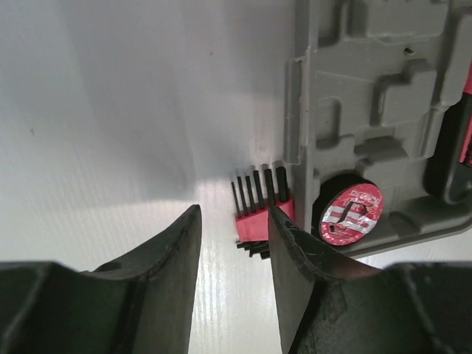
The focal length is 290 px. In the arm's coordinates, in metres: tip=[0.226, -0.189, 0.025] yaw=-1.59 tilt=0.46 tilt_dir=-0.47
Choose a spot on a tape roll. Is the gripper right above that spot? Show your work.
Tape roll: at (348, 206)
Spot straight below the gripper: (228, 198)
Offset right in the image: about 0.064 m
Offset up in the image: about -0.003 m
Image right, in the arm's axes = (cos(yaw), sin(yaw)) = (cos(-1.59), sin(-1.59)) = (-0.019, -1.000)
Image up, in the arm's axes = (-sin(yaw), cos(yaw)) = (1.000, -0.019)
Move = offset right * image right + offset up * image up = 0.064 * (-0.019, -1.000) + (-0.003) * (1.000, -0.019) = (-0.004, -0.064) m
Target = tip + move = (0.226, -0.189) + (-0.004, -0.064) = (0.222, -0.253) m
Length of the move = sqrt((-0.004)^2 + (-0.064)^2) = 0.064 m
Lined up (within 0.02 m)? 0.064 >= 0.02, so no
